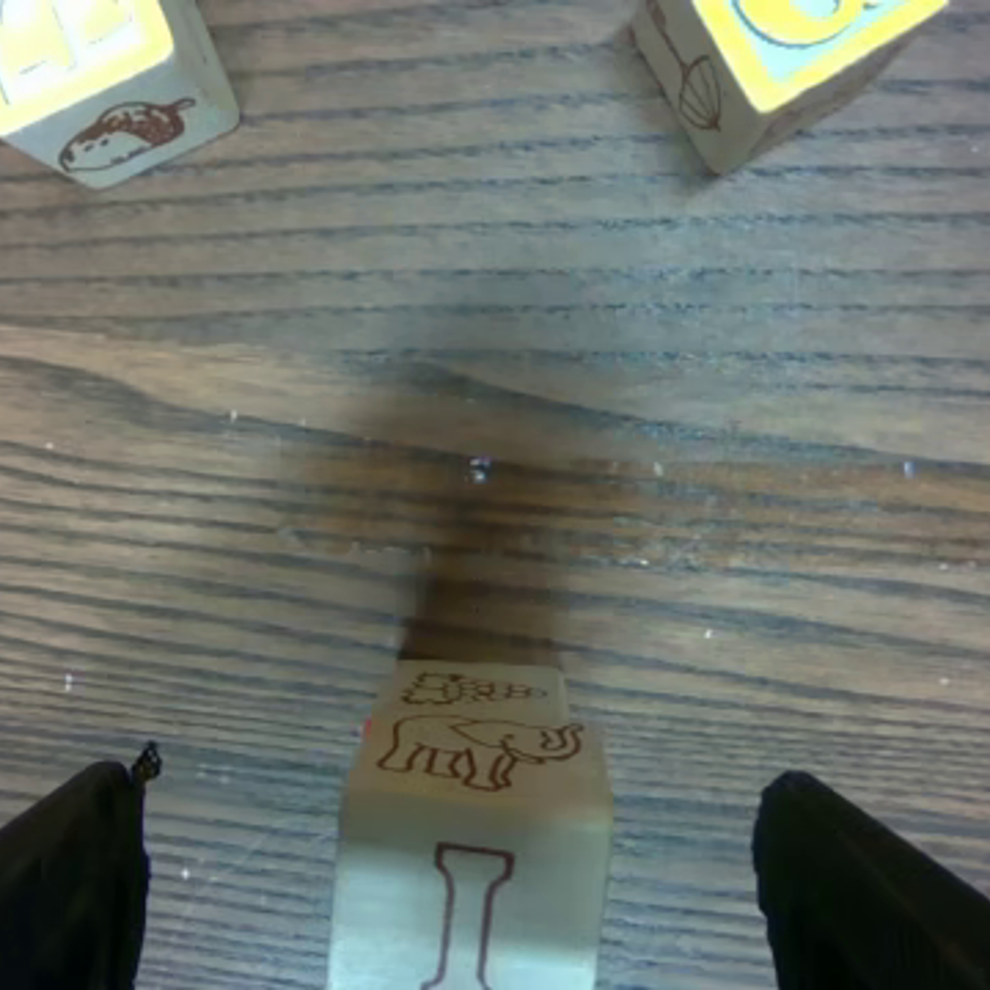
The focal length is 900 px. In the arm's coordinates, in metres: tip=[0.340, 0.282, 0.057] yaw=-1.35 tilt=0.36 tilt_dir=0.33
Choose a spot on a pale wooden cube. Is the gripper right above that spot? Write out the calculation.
Pale wooden cube: at (477, 809)
Where the gripper would land: (471, 818)
Gap right in the picture ≈ 0.000 m
Gap up in the picture ≈ 0.000 m
Picture right, in the arm's axes = (cos(yaw), sin(yaw)) = (cos(-1.35), sin(-1.35)) = (0.219, -0.976)
Picture up, in the arm's axes = (-sin(yaw), cos(yaw)) = (0.976, 0.219)
Move = gap right × picture right + gap up × picture up = 0.000 × (0.219, -0.976) + 0.000 × (0.976, 0.219) = (0.000, 0.000) m
Goal = tip + move = (0.340, 0.282) + (0.000, 0.000) = (0.340, 0.282) m
Distance to move = √(0.000² + 0.000²) = 0.000 m
Lined up (within 0.02 m)? 0.000 < 0.02, so yes
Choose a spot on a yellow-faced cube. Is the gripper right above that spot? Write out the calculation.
Yellow-faced cube: at (760, 64)
Where the gripper would land: (471, 818)
Gap right in the picture ≈ 0.037 m
Gap up in the picture ≈ 0.090 m
Picture right, in the arm's axes = (cos(yaw), sin(yaw)) = (cos(-1.35), sin(-1.35)) = (0.219, -0.976)
Picture up, in the arm's axes = (-sin(yaw), cos(yaw)) = (0.976, 0.219)
Move = gap right × picture right + gap up × picture up = 0.037 × (0.219, -0.976) + 0.090 × (0.976, 0.219) = (0.096, -0.016) m
Goal = tip + move = (0.340, 0.282) + (0.096, -0.016) = (0.436, 0.266) m
Distance to move = √(0.096² + (-0.016)²) = 0.097 m
Lined up (within 0.02 m)? 0.097 ≥ 0.02, so no
